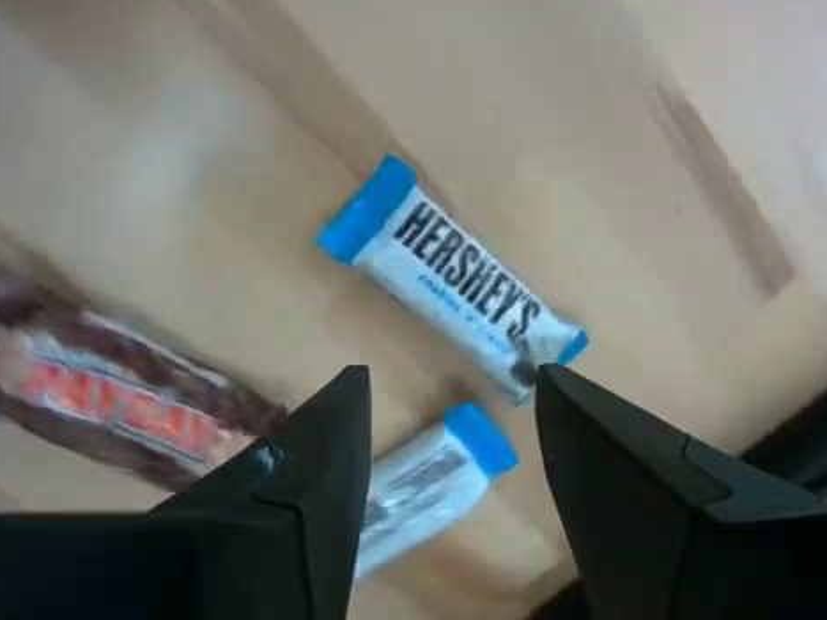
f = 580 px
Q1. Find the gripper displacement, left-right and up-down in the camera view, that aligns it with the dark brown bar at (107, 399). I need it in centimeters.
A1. 10.1 to the left and 3.0 down

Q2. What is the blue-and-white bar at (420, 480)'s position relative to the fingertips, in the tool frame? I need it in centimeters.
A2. 0.9 to the left, 6.9 down and 6.4 forward

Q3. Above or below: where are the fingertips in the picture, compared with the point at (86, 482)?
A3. above

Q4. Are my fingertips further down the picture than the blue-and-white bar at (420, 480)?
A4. no

